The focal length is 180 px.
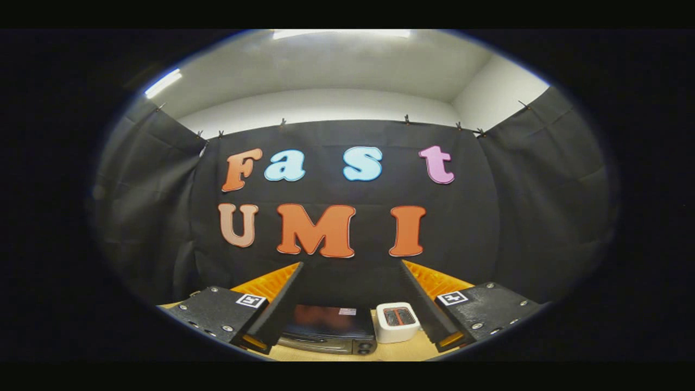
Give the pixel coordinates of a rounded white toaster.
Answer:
(397, 321)

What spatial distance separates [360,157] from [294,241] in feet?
1.82

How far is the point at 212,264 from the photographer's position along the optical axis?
0.75m

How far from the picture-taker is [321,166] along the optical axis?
83.2 centimetres

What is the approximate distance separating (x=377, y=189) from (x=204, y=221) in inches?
39.62

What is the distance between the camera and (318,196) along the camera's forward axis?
798mm

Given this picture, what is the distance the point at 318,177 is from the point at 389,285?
0.66 m

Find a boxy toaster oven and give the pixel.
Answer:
[331, 328]

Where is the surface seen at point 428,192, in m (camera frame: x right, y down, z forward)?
(0.370, -0.056, 0.798)

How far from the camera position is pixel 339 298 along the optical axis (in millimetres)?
700

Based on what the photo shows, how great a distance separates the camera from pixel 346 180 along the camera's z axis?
0.81 m

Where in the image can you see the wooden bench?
(391, 353)

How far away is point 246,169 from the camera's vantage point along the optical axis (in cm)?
84.5

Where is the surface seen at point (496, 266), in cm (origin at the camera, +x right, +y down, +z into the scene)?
(82.0, 41.5, 69.3)

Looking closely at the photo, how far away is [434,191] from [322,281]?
71.2 cm

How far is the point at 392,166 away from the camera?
0.83 meters

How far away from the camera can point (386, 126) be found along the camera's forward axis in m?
0.90
